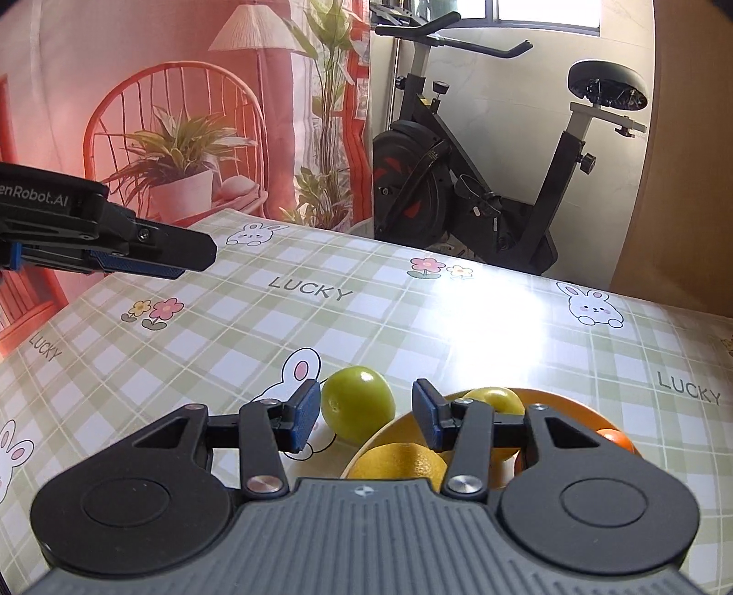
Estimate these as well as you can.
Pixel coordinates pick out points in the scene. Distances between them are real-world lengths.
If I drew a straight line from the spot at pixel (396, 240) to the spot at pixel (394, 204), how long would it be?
The distance is about 0.144 m.
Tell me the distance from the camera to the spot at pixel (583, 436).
The camera is 0.065 m from the spot at pixel (583, 436).
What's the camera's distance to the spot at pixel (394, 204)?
Looks like 1.218 m.
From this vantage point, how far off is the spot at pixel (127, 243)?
About 0.108 m from the camera.
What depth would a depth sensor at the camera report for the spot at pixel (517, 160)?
Close to 1.092 m.
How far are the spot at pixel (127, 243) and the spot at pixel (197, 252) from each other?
They're about 0.037 m apart.
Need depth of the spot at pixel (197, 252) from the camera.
0.142 m.
